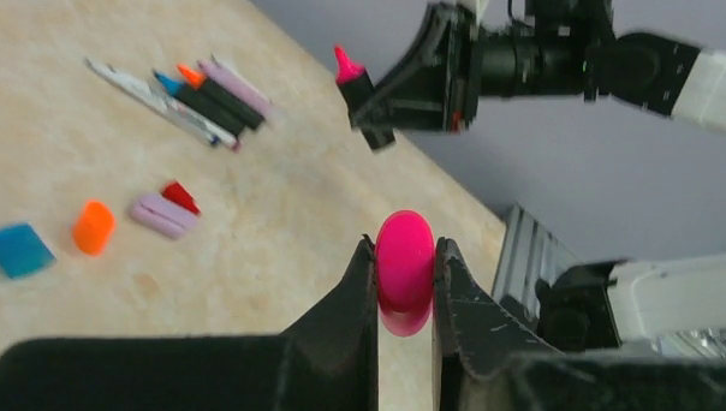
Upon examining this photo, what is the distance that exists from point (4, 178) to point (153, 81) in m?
0.18

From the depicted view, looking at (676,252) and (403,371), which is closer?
(403,371)

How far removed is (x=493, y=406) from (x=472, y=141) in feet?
2.47

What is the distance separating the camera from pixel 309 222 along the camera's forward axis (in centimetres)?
51.9

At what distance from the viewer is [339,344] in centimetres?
7.8

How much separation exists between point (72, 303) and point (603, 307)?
0.41 metres

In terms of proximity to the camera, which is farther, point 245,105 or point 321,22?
point 321,22

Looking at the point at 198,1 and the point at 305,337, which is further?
the point at 198,1

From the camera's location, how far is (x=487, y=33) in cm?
41.1

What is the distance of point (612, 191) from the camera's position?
2.420 feet

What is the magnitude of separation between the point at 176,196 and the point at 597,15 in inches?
14.59

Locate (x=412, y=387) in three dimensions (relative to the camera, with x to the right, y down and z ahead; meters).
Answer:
(0.045, 0.161, 0.464)

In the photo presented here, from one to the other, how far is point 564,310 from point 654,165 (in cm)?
36.6

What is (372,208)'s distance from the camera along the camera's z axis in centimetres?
59.2

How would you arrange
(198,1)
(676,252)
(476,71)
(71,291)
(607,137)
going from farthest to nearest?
(676,252) → (607,137) → (198,1) → (476,71) → (71,291)

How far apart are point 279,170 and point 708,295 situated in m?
0.41

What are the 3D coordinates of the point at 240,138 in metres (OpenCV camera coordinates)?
(-0.122, -0.068, 0.537)

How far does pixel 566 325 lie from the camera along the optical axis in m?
0.46

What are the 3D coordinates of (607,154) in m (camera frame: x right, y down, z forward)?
(0.352, -0.073, 0.714)

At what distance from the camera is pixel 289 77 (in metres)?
0.66

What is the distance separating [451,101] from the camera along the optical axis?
420 mm

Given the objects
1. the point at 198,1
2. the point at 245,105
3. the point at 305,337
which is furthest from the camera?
the point at 198,1

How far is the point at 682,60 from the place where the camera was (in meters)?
0.36
